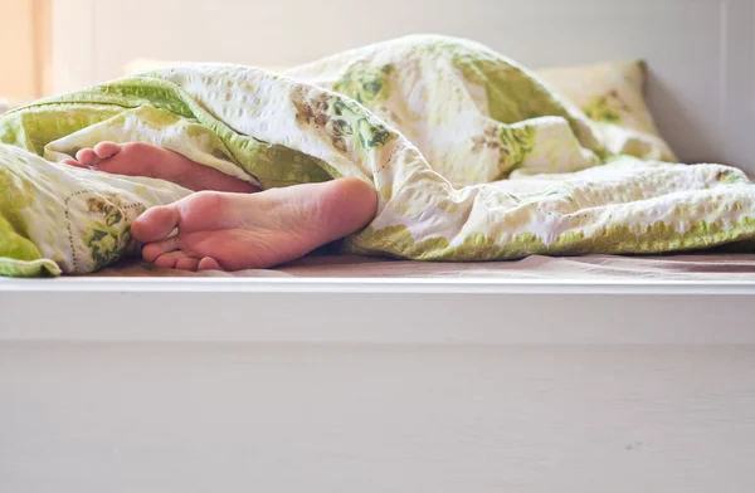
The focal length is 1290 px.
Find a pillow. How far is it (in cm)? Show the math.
Position in the image: (579, 89)
Opposite edges: (130, 63), (651, 116)
Size in pixels = √((651 - 130)² + (116 - 63)²) = 524 px
Real size ≈ 68.0 cm
Depth = focal length × real size / size in pixels = 1290 × 68.0 / 524 = 167.4 cm
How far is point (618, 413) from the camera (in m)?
0.675
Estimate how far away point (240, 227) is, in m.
0.880
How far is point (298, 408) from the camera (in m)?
0.674
